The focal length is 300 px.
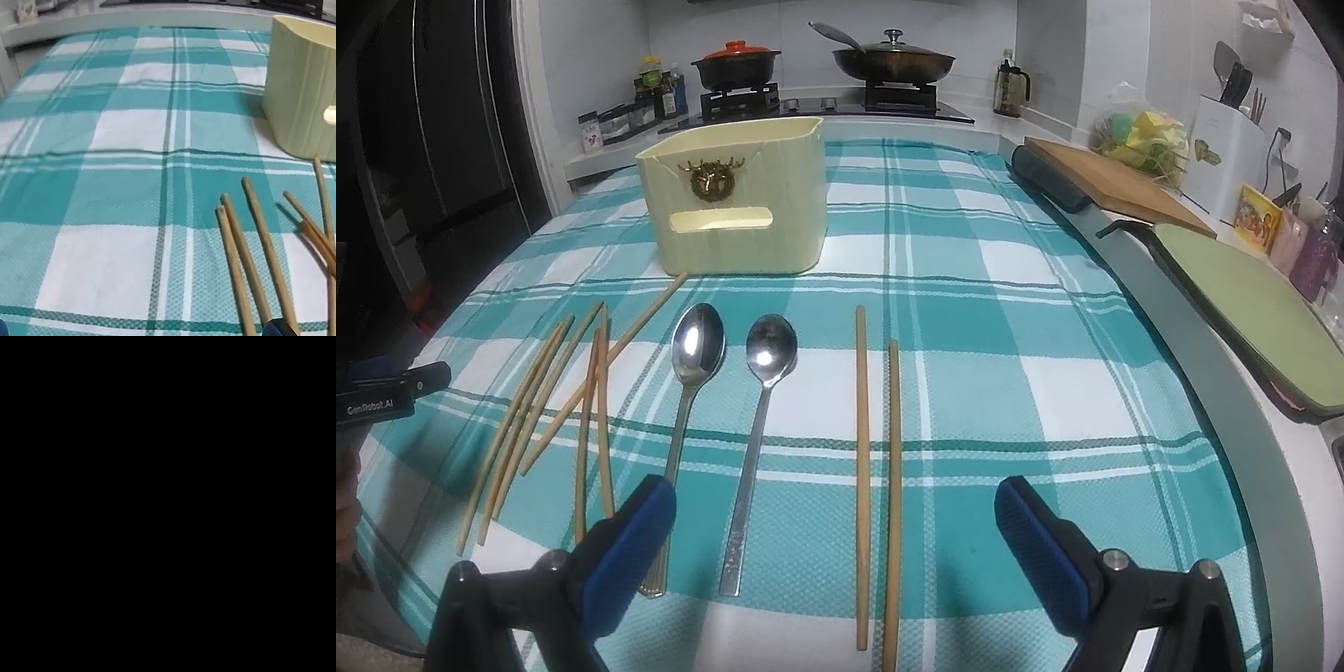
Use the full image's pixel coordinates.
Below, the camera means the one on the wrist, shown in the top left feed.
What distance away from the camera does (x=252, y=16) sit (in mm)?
654

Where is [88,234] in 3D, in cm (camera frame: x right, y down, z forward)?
(-6.1, 5.0, 22.1)

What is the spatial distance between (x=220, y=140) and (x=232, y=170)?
4.7 cm

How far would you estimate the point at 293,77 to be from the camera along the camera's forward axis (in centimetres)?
26.7

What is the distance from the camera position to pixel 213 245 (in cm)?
21.2

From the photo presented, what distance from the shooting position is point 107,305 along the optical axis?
6.91 inches

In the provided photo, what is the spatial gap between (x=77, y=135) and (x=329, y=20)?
2.756 ft

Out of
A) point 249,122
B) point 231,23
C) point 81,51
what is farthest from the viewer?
point 231,23

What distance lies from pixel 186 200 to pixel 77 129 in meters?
0.165

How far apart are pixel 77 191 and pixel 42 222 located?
0.144ft

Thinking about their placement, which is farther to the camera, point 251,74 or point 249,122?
point 251,74

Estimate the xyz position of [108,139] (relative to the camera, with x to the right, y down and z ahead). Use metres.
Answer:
(-0.062, -0.031, 0.318)

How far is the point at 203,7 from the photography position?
0.674m

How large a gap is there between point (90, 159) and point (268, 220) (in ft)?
0.575

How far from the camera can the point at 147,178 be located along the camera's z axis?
0.885 feet

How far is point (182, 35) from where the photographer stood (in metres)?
0.636

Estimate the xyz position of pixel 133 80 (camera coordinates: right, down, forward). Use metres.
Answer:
(-0.048, -0.133, 0.441)

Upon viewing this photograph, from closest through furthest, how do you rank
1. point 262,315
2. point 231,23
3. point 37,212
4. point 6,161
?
point 262,315
point 37,212
point 6,161
point 231,23

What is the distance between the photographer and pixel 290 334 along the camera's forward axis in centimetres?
8.8

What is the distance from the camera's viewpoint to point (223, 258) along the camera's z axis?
204 millimetres

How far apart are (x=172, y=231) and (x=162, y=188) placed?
0.048 meters

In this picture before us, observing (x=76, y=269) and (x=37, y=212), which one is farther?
(x=37, y=212)

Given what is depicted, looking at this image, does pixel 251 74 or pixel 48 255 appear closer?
pixel 48 255
